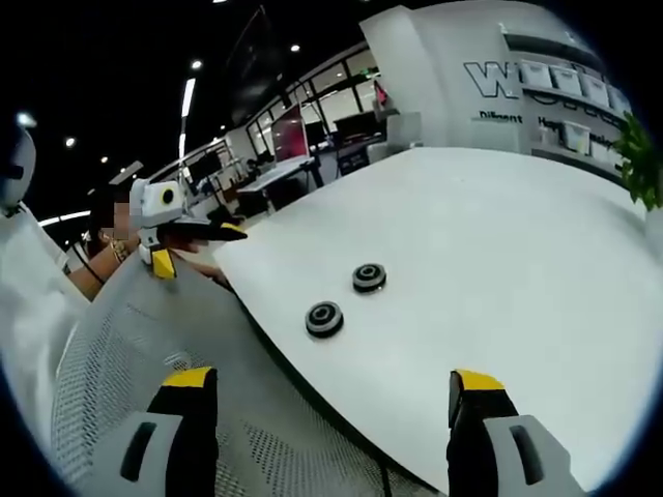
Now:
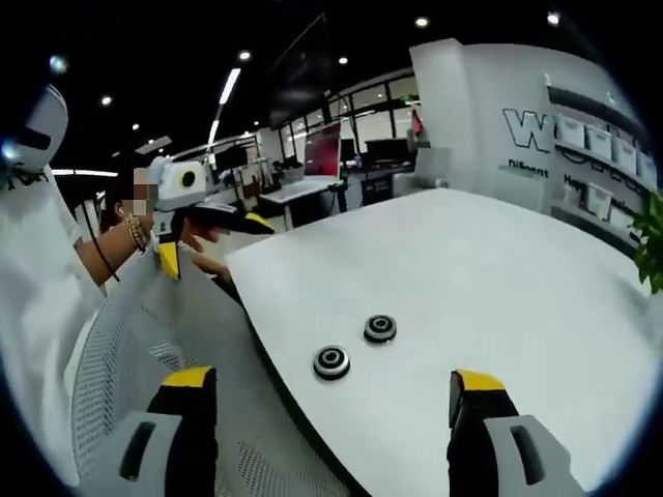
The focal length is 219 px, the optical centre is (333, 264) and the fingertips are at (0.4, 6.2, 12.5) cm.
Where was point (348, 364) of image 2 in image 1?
[340, 318]
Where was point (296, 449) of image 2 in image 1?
[308, 425]
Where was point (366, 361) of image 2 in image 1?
[357, 313]
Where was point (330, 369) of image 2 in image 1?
[322, 325]
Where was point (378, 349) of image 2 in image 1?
[369, 298]
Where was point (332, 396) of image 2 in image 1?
[328, 354]
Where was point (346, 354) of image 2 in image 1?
[337, 308]
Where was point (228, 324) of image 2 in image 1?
[225, 318]
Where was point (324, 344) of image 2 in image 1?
[314, 302]
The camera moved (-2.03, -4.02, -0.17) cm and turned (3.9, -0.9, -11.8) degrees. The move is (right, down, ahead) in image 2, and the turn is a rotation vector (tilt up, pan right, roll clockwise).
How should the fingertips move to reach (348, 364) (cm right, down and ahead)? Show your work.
Same point in image 1: (340, 318)
Lens distortion: too large to triangulate
Depth by eye ≈ 23.3 cm
Right of the camera ≈ 1.6 cm
Down from the camera ≈ 11.6 cm
From the fingertips = (right, down, depth) - fingertips = (1.6, 11.6, 23.3) - (0.4, 6.2, 12.5) = (1.2, 5.4, 10.8) cm
Is that point where the fingertips would close? no
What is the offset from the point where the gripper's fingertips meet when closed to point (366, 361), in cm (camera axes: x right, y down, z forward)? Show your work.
Same point in image 1: (357, 313)
Lens distortion: too large to triangulate
Depth by eye ≈ 24.9 cm
Right of the camera ≈ 4.0 cm
Down from the camera ≈ 12.0 cm
From the fingertips = (right, down, depth) - fingertips = (4.0, 12.0, 24.9) - (0.4, 6.2, 12.5) = (3.6, 5.8, 12.4) cm
Is that point where the fingertips would close? no
